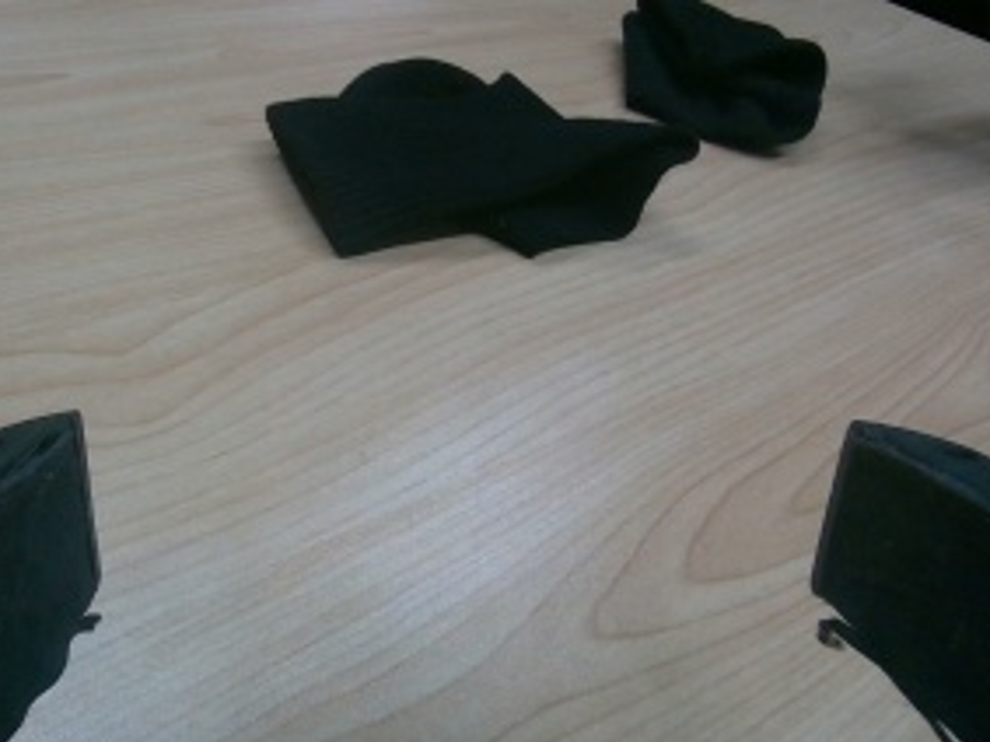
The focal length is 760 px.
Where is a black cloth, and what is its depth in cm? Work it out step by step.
Location: (432, 155)
Edge pixels: (285, 157), (694, 157)
Size in pixels = 694 - 285 = 409 px
Real size ≈ 13.0 cm
Depth = focal length · real size / size in pixels = 760 · 13.0 / 409 = 24.2 cm
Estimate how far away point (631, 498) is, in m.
0.178
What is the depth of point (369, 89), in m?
0.279
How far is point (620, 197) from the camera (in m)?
0.250
